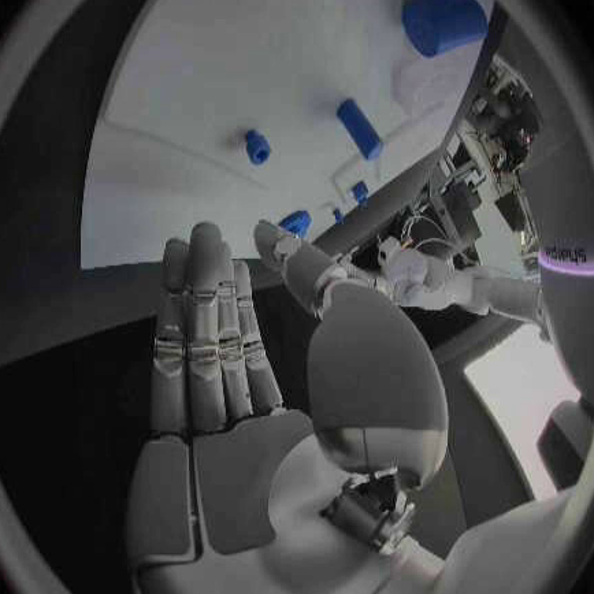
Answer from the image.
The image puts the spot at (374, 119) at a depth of 141 millimeters.
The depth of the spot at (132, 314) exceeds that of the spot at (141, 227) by 91 millimeters.
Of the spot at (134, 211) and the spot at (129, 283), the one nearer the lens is the spot at (134, 211).
